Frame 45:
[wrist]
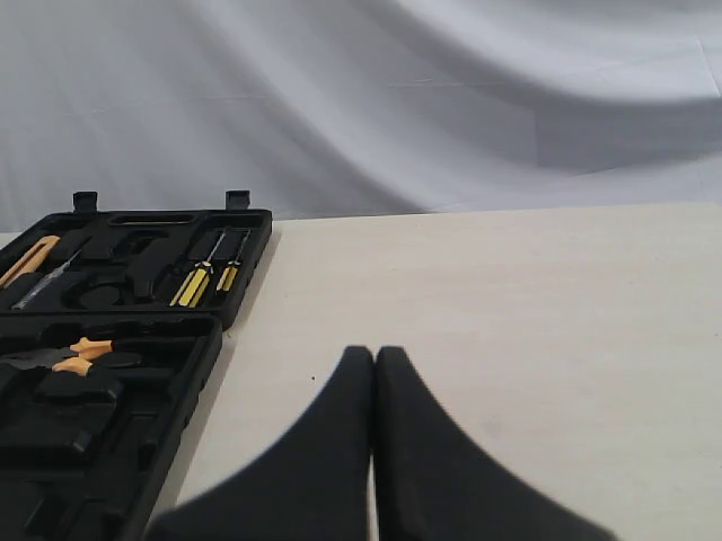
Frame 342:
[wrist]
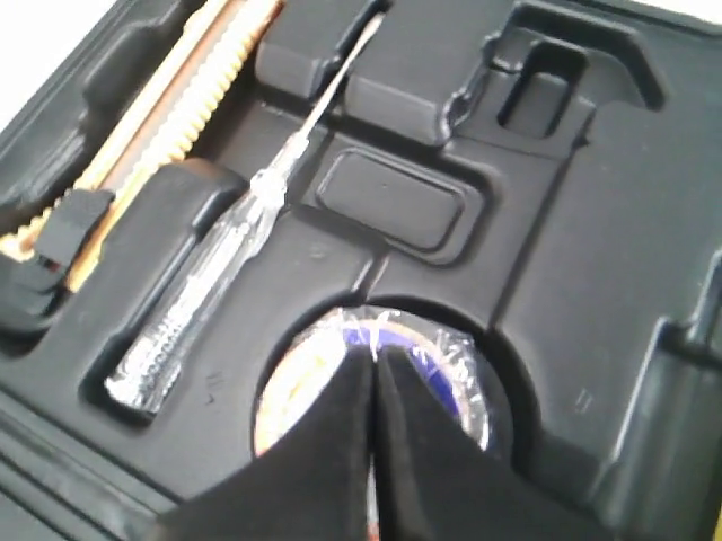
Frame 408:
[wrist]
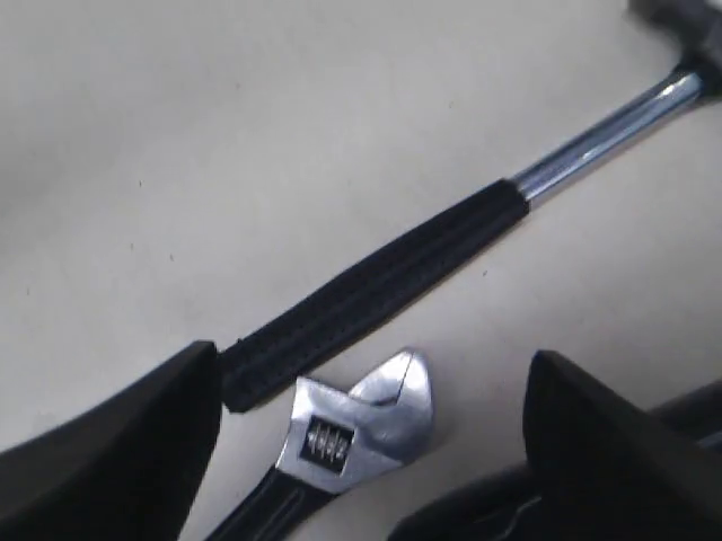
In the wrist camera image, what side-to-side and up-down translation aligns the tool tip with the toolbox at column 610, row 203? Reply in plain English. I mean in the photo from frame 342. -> That's 6.1 centimetres right and 3.5 centimetres up.
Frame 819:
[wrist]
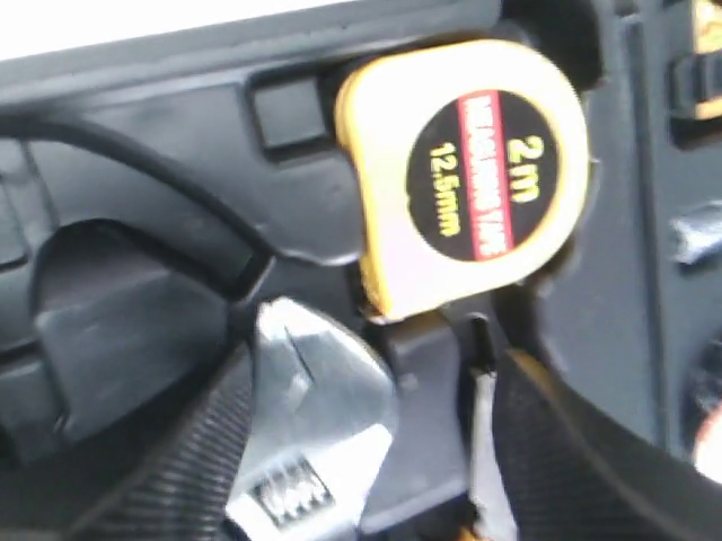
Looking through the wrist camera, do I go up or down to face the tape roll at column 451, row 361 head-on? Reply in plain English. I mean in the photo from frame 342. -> The answer is up.
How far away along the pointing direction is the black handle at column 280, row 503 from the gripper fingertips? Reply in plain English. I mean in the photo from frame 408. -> I'd say 5.5 centimetres.
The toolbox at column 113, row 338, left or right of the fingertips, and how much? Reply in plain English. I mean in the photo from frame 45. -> Roughly 20.3 centimetres left.
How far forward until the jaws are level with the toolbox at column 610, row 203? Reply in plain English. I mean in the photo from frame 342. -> 3.2 centimetres from the fingertips.
